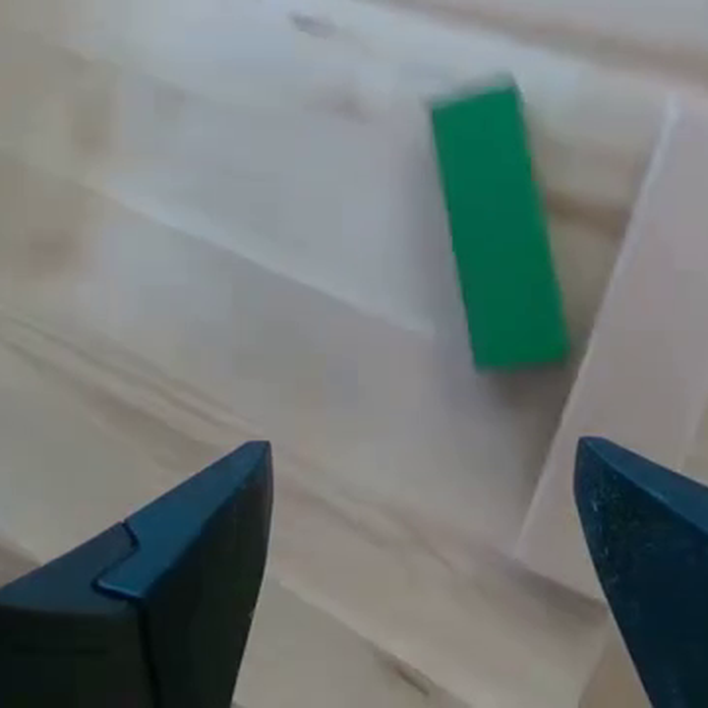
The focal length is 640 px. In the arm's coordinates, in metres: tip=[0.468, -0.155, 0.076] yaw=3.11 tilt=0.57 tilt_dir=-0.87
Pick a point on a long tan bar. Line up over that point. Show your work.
Long tan bar: at (663, 343)
Where the gripper would land: (515, 433)
Gap right in the image ≈ 0.038 m
Gap up in the image ≈ 0.023 m
Image right, in the arm's axes = (cos(yaw), sin(yaw)) = (cos(3.11), sin(3.11)) = (-1.000, 0.032)
Image up, in the arm's axes = (-sin(yaw), cos(yaw)) = (-0.032, -1.000)
Move = gap right * image right + gap up * image up = 0.038 * (-1.000, 0.032) + 0.023 * (-0.032, -1.000) = (-0.039, -0.022) m
Target = tip + move = (0.468, -0.155) + (-0.039, -0.022) = (0.429, -0.177) m
Length of the move = sqrt((-0.039)^2 + (-0.022)^2) = 0.045 m
Lined up already (within 0.02 m)? 0.045 >= 0.02, so no
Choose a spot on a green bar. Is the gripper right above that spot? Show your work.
Green bar: at (496, 227)
Where the gripper would land: (515, 433)
Gap right in the image ≈ -0.002 m
Gap up in the image ≈ 0.055 m
Image right, in the arm's axes = (cos(yaw), sin(yaw)) = (cos(3.11), sin(3.11)) = (-1.000, 0.032)
Image up, in the arm's axes = (-sin(yaw), cos(yaw)) = (-0.032, -1.000)
Move = gap right * image right + gap up * image up = -0.002 * (-1.000, 0.032) + 0.055 * (-0.032, -1.000) = (0.000, -0.055) m
Target = tip + move = (0.468, -0.155) + (0.000, -0.055) = (0.468, -0.210) m
Length of the move = sqrt(0.000^2 + (-0.055)^2) = 0.055 m
Lined up (within 0.02 m)? 0.055 >= 0.02, so no
